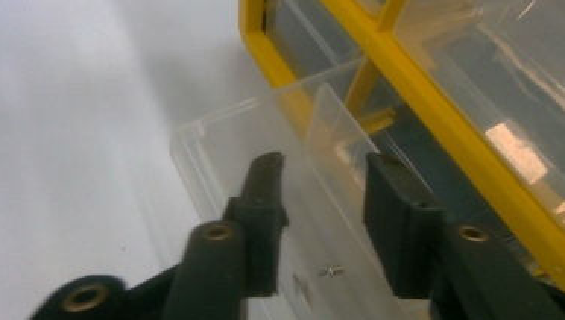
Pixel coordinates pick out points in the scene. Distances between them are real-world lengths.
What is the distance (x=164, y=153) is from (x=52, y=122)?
87mm

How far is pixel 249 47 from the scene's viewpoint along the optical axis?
11.33 inches

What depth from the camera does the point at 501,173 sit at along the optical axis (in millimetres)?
124

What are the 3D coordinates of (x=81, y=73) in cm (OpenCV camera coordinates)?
(-16.4, -7.1, 27.3)

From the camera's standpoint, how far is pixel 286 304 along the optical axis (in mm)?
205

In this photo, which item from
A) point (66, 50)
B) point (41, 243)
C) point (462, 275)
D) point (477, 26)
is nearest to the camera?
point (462, 275)

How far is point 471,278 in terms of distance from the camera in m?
0.059

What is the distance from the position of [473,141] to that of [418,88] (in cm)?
3.2

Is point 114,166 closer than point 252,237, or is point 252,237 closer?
point 252,237

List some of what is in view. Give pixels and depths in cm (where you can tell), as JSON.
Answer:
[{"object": "small screw", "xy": [331, 270], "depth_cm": 21.8}, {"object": "yellow organizer", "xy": [459, 126], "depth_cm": 13.3}, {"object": "clear drawer", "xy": [316, 216]}]

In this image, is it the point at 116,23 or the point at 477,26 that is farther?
the point at 116,23

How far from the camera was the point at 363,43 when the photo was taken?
6.41 inches

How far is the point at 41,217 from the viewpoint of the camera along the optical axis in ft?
0.703

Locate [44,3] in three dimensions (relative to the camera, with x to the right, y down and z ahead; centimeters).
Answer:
(-21.7, -14.3, 30.6)

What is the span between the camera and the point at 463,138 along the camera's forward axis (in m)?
0.131

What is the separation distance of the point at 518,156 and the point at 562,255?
0.037 metres

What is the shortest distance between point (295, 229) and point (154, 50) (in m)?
0.200

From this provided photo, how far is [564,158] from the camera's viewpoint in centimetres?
10.9
